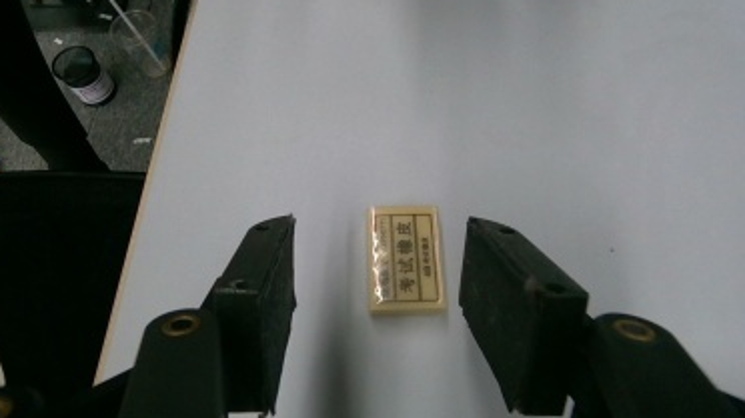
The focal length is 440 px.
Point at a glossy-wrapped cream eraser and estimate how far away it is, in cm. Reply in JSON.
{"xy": [405, 263], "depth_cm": 13.2}
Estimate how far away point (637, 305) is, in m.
0.136
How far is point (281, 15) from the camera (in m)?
0.186
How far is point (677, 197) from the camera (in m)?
0.148
